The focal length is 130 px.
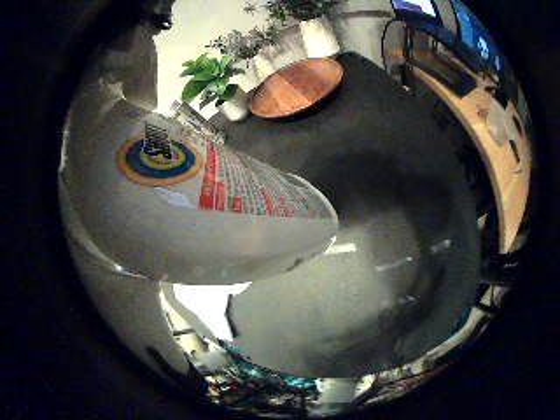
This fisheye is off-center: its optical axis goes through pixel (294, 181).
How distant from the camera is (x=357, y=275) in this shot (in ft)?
0.47

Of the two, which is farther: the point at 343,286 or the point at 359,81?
the point at 359,81

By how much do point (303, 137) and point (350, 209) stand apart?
16.4 cm

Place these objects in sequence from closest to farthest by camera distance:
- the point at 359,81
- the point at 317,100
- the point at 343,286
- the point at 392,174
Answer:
the point at 343,286
the point at 392,174
the point at 317,100
the point at 359,81

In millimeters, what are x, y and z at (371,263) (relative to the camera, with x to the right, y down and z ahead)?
(101, 117, 143)

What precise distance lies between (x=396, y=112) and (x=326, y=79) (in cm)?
17.0

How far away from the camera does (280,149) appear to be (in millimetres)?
271

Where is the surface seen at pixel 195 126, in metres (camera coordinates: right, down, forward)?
(-0.274, -0.135, 0.278)

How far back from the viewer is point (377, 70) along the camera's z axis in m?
0.26

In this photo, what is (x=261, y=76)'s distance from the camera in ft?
1.16

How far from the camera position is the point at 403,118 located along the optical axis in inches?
7.63

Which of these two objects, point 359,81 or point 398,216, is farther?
point 359,81

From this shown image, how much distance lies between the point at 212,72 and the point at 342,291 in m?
0.49

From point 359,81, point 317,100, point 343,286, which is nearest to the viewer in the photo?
point 343,286

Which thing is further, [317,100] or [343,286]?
[317,100]

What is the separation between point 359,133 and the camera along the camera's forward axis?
8.57 inches

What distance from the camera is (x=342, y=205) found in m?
0.19

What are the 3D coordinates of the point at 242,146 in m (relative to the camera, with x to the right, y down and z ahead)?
(-0.147, -0.084, 0.326)

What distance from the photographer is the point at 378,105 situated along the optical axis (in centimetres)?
22.2

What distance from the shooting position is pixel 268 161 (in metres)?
0.27

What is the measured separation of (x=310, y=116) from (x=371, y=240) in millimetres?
264

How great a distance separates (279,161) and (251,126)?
0.560ft

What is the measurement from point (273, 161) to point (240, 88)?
249 millimetres
